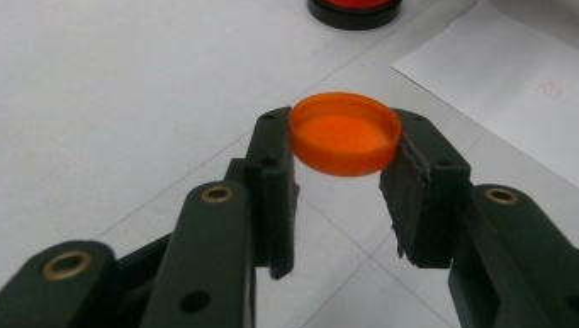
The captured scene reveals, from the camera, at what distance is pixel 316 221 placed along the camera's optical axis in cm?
17.0

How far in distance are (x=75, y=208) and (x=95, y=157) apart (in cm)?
3.0

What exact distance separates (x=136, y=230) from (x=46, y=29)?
0.589 feet

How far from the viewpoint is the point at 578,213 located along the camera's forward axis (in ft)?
0.542

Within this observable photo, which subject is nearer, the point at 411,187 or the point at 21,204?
the point at 411,187

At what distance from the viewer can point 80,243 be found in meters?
0.068

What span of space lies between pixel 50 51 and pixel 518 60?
303 mm

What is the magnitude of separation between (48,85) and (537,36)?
12.46 inches

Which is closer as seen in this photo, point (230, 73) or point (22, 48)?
point (230, 73)

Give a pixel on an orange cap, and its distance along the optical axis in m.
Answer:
(345, 131), 0.110 m

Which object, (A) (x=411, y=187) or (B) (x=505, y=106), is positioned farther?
(B) (x=505, y=106)

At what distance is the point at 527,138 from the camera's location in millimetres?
192

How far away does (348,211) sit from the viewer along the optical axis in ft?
0.565

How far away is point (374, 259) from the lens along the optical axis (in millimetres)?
158

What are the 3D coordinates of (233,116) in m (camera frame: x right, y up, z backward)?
(-0.031, 0.027, -0.210)

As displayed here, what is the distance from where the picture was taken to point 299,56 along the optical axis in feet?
0.782

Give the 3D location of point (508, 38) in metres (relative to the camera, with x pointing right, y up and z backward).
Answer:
(0.149, 0.086, -0.243)

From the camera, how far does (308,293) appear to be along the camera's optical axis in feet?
0.493
